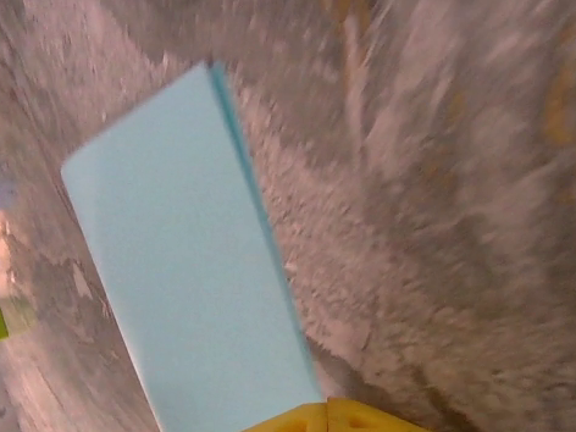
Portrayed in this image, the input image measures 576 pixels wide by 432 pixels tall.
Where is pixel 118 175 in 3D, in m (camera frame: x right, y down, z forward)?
(-0.053, -0.013, 0.154)

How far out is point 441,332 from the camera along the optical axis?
0.237 ft

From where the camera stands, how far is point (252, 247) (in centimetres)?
10.5

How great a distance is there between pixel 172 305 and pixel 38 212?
0.144m

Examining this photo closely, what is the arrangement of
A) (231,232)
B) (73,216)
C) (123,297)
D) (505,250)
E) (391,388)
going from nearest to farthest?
1. (505,250)
2. (391,388)
3. (231,232)
4. (123,297)
5. (73,216)

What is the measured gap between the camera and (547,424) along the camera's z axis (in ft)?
0.201

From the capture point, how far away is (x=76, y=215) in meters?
0.204

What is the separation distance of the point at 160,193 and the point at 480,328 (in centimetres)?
9.5

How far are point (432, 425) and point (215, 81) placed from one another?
0.079 meters

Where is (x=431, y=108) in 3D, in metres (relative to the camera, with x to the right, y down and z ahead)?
(0.020, -0.015, 0.065)

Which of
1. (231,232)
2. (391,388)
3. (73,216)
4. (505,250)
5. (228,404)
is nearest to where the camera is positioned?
(505,250)

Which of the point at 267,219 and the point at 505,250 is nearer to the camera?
the point at 505,250

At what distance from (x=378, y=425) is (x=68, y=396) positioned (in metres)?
0.311

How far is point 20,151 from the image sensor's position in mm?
248

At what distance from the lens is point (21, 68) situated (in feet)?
0.688

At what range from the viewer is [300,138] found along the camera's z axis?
8.7 centimetres

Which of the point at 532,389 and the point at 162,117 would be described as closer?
the point at 532,389

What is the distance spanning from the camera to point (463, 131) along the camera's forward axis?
0.062 metres

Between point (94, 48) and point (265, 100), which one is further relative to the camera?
point (94, 48)

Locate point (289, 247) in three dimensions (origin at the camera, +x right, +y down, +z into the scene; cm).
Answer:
(0.0, 0.6, 9.7)

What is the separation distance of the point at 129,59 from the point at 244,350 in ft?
0.269

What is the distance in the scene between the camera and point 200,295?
0.130 metres
